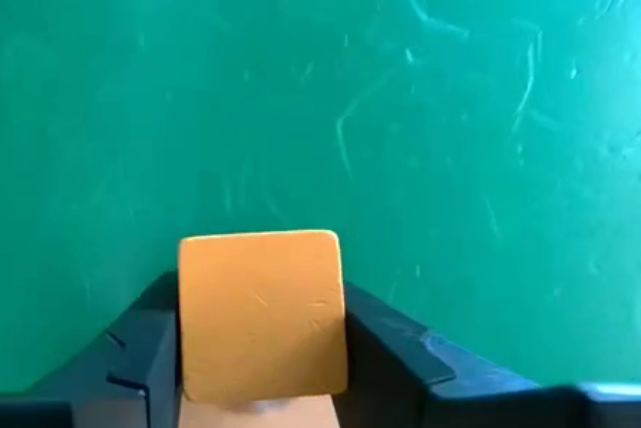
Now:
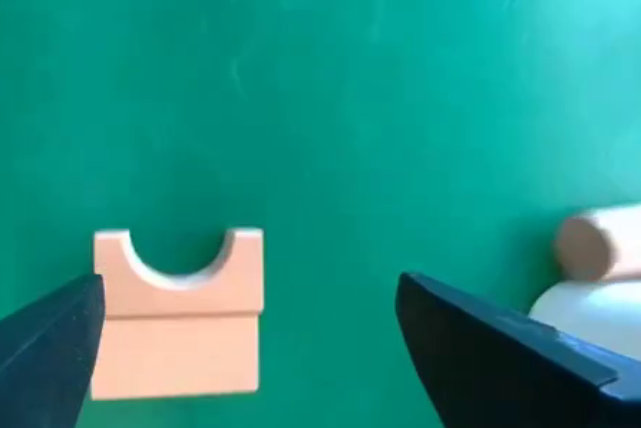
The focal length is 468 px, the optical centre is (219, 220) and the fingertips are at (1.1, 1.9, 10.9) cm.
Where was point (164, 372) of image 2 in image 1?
out of view
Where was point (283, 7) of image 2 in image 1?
[410, 62]
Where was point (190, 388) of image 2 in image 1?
out of view
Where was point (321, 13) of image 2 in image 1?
[456, 75]
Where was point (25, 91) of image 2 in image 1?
[80, 116]
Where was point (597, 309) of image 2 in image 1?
out of view
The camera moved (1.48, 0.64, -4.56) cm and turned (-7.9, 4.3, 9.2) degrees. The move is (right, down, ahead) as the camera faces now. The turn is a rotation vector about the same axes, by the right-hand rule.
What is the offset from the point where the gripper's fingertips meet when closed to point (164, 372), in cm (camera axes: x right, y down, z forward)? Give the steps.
Same point in image 1: out of view, so can't triangulate
Estimated depth ≈ 16.9 cm
Right of the camera = (x − centre x) × depth / focal length = (164 − 219) × 16.9 / 468 = -2.0 cm
Down from the camera = (y − centre y) × depth / focal length = (372 − 220) × 16.9 / 468 = 5.5 cm
Offset = (right, down, depth) − fingertips = (-2.0, 5.5, 16.9) − (1.1, 1.9, 10.9) = (-3.1, 3.6, 6.0) cm
Is that point where the fingertips would close? no
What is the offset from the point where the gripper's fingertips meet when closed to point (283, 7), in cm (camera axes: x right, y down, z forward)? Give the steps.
Same point in image 1: (410, 62)
Lens distortion: small
Without the rotation = (410, 62) rotated by (7.9, -4.3, -9.2) degrees = (347, -36)
Shift in x = 347 − 283 = 64 px
Pixels from centre = 347 − 219 = 128 px
Depth = (focal length × move right − pixels from centre × move ahead) / shift = (468 × 1.48 − 128 × (-4.56)) / 64 = (692.64 − (-583.68)) / 64 = 1276.32 / 64 = 19.9 cm
Right of the camera = (x − centre x) × depth / focal length = (283 − 219) × 19.9 / 468 = 2.7 cm
Down from the camera = (y − centre y) × depth / focal length = (7 − 220) × 19.9 / 468 = -9.1 cm
Offset = (right, down, depth) − fingertips = (2.7, -9.1, 19.9) − (1.1, 1.9, 10.9) = (1.6, -11.0, 9.0) cm
Is that point where the fingertips would close? no
